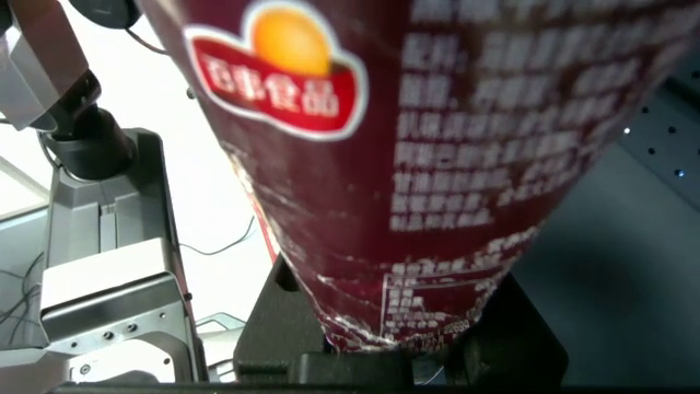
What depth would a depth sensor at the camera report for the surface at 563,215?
276 mm, roughly.

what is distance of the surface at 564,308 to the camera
That's 241 mm.

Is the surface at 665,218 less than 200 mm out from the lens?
no

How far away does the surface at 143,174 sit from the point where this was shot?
500 mm, roughly.

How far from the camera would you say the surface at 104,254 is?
Roughly 431 mm.

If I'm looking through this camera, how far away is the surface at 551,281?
Looks like 252 mm.

